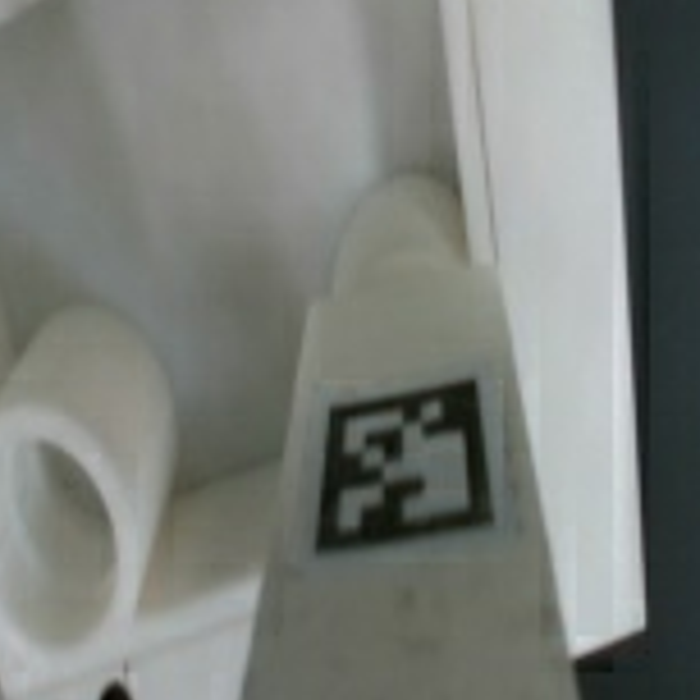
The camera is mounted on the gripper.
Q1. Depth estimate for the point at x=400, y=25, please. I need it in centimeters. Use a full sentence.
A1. The camera sees the point at x=400, y=25 at a depth of 13.8 cm.

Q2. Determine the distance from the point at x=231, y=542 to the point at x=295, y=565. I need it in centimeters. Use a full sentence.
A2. The point at x=231, y=542 and the point at x=295, y=565 sit about 7.2 cm from each other.

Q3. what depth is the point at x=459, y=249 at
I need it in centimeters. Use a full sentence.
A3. Relative to the camera, the point at x=459, y=249 sits at a depth of 12.5 cm.

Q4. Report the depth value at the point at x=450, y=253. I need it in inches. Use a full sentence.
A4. The point at x=450, y=253 has a depth from the camera of 4.8 in.

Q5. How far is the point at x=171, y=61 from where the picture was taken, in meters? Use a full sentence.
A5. The point at x=171, y=61 sits 0.142 m from the camera.

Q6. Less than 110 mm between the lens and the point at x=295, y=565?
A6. Yep.

